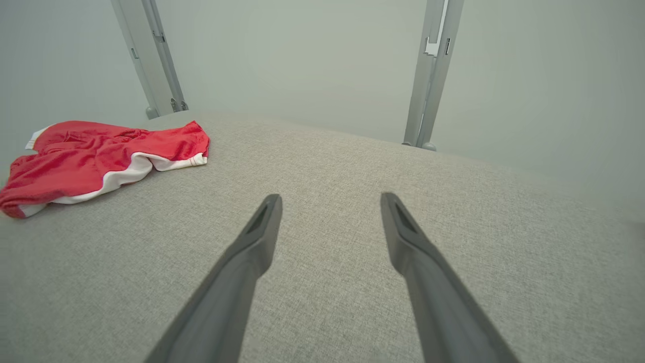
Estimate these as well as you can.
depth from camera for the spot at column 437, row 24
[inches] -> 20.7 inches
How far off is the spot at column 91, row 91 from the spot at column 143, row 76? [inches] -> 6.5 inches
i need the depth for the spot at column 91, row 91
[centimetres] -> 77.0 centimetres
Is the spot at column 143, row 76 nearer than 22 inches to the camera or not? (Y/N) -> N
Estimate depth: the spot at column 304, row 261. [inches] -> 8.5 inches
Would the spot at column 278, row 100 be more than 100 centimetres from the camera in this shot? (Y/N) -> N
